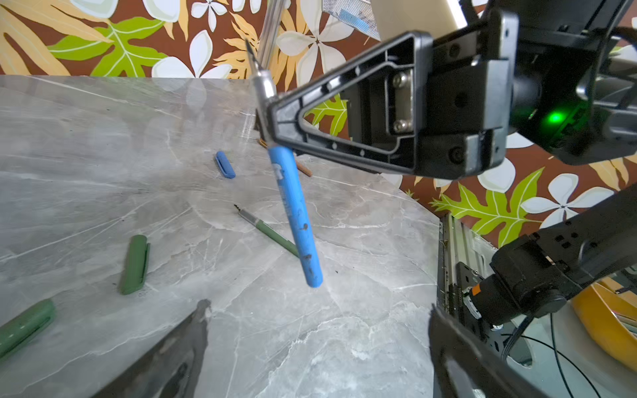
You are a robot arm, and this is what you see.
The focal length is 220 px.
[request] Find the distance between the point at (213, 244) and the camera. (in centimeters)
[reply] ~27.8 cm
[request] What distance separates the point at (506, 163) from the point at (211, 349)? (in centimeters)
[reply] ~68.6 cm
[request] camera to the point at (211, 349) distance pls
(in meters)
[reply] ~0.206 m
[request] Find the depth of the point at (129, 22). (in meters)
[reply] ~0.407 m
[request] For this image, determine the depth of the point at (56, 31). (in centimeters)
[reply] ~34.3 cm
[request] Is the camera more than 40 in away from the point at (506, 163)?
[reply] no
